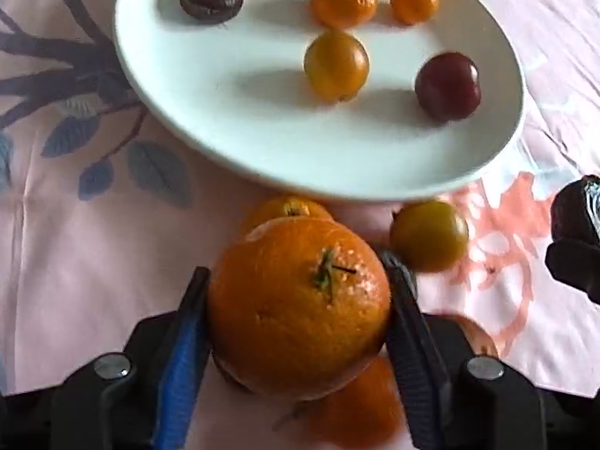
The true width of the large orange mandarin at [298, 295] is 4 centimeters.
From the camera's viewpoint, the farther of the large orange mandarin at [298, 295] and the fruit at [447, 80] is the fruit.
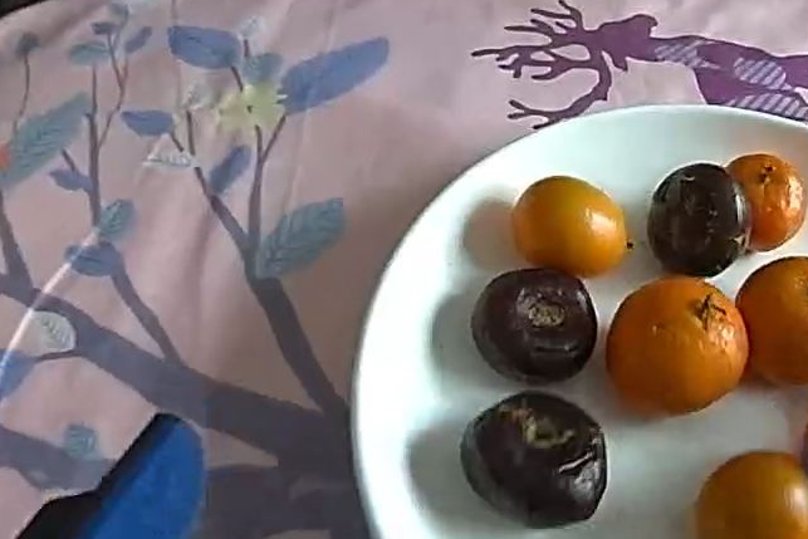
The true width of the dark fruit at [535, 455] is 4 centimeters.
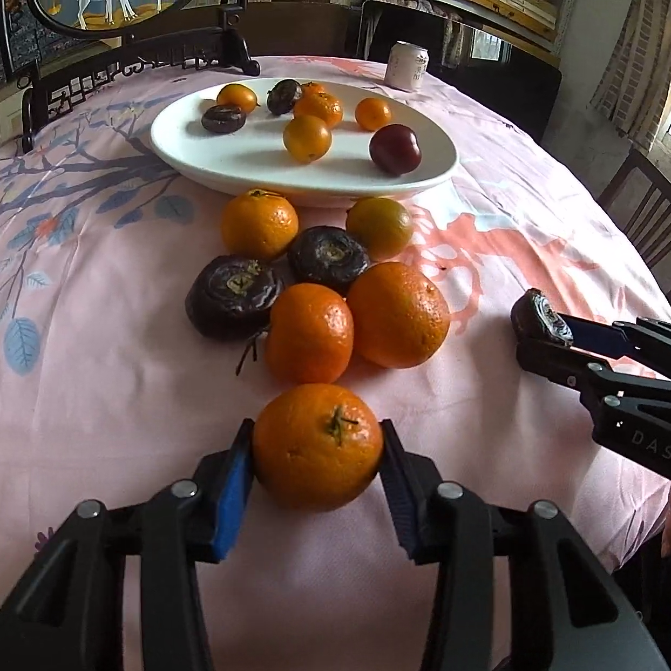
The true width of the fruit at [317, 437] is 4 centimeters.
